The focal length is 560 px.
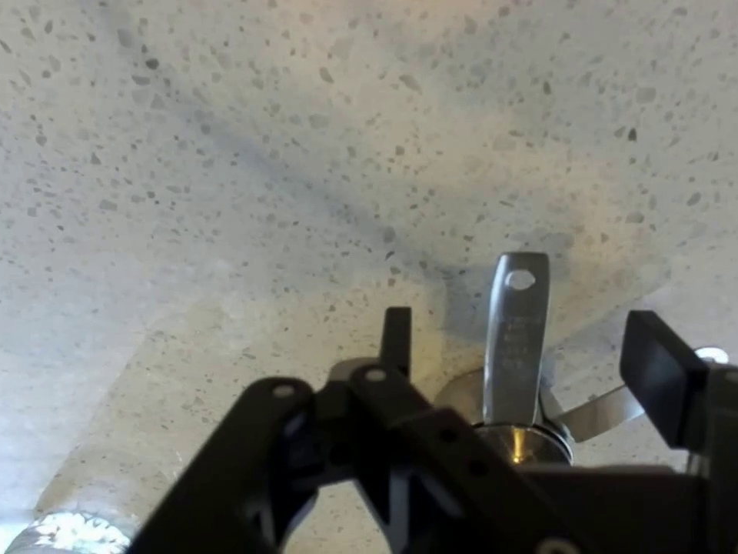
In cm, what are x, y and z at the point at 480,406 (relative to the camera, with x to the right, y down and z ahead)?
(4.2, 5.0, 21.2)

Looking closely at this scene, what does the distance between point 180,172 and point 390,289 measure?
82mm

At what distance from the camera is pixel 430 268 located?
20.2cm

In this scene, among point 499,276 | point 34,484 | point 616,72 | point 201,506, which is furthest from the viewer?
point 34,484

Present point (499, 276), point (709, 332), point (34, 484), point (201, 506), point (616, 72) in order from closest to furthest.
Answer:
point (201, 506), point (616, 72), point (499, 276), point (709, 332), point (34, 484)

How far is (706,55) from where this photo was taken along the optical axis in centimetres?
15.2

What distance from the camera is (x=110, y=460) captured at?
28.2cm

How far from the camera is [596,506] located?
0.084 metres

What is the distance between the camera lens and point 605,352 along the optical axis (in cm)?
21.8

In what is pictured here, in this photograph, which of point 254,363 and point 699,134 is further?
point 254,363

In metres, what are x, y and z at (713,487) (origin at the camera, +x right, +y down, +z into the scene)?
(0.050, 0.030, 0.077)

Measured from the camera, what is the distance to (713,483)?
78 millimetres

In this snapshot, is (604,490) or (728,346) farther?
(728,346)

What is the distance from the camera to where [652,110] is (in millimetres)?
162

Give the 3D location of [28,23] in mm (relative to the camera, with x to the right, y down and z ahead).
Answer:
(-95, -71, 166)

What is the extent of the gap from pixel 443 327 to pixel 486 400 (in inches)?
1.36

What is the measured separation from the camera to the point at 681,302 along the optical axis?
20.0 cm

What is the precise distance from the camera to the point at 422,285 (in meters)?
0.207

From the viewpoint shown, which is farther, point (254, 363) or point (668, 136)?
point (254, 363)

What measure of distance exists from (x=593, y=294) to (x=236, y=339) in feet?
0.457

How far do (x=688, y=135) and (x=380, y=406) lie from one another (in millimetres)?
130

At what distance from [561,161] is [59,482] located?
11.21 inches

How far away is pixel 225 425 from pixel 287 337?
122mm
